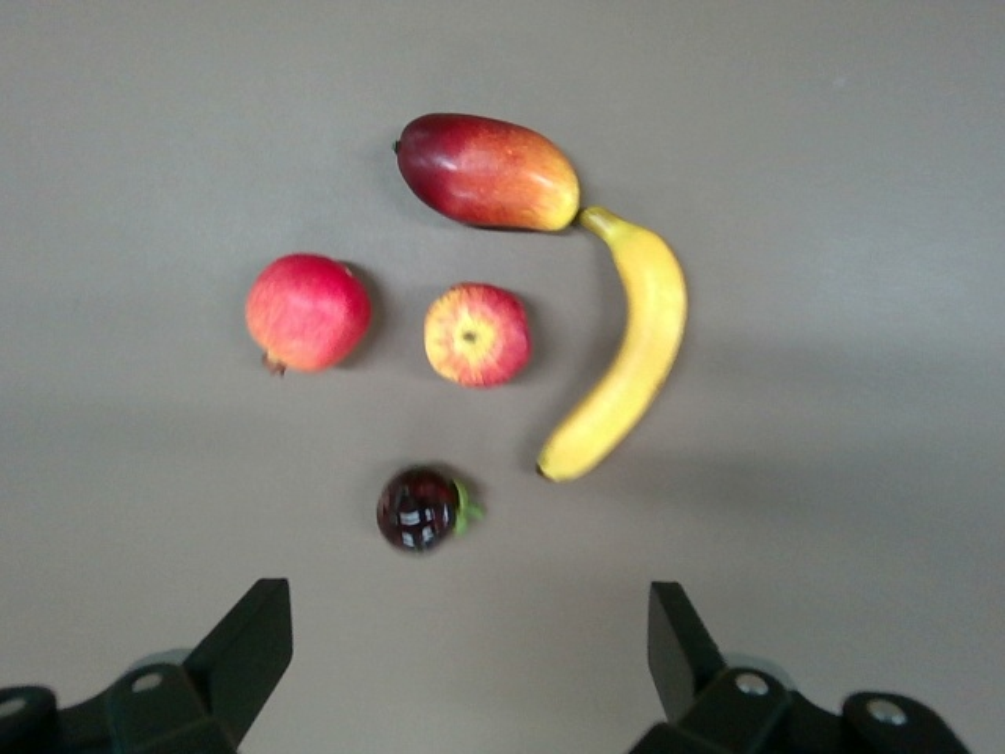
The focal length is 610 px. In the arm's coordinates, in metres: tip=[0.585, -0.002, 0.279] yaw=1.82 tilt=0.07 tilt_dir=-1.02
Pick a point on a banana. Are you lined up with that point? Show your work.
Banana: pixel (638, 347)
Going straight down, the gripper lands at: (521, 424)
Offset right in the image ≈ 0.080 m
Offset up in the image ≈ 0.058 m
Image right, in the arm's axes = (cos(yaw), sin(yaw)) = (cos(1.82), sin(1.82)) = (-0.247, 0.969)
Image up, in the arm's axes = (-sin(yaw), cos(yaw)) = (-0.969, -0.247)
Move = offset right * image right + offset up * image up = 0.080 * (-0.247, 0.969) + 0.058 * (-0.969, -0.247) = (-0.076, 0.063) m
Goal = tip + move = (0.585, -0.002) + (-0.076, 0.063) = (0.509, 0.061) m
Length of the move = sqrt((-0.076)^2 + 0.063^2) = 0.099 m
Lined up (within 0.02 m)? 0.099 >= 0.02, so no
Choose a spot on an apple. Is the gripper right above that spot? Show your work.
Apple: pixel (478, 333)
Going straight down, the gripper lands at: (521, 424)
Offset right in the image ≈ -0.023 m
Offset up in the image ≈ 0.069 m
Image right, in the arm's axes = (cos(yaw), sin(yaw)) = (cos(1.82), sin(1.82)) = (-0.247, 0.969)
Image up, in the arm's axes = (-sin(yaw), cos(yaw)) = (-0.969, -0.247)
Move = offset right * image right + offset up * image up = -0.023 * (-0.247, 0.969) + 0.069 * (-0.969, -0.247) = (-0.061, -0.039) m
Goal = tip + move = (0.585, -0.002) + (-0.061, -0.039) = (0.524, -0.041) m
Length of the move = sqrt((-0.061)^2 + (-0.039)^2) = 0.072 m
Lined up (within 0.02 m)? 0.072 >= 0.02, so no
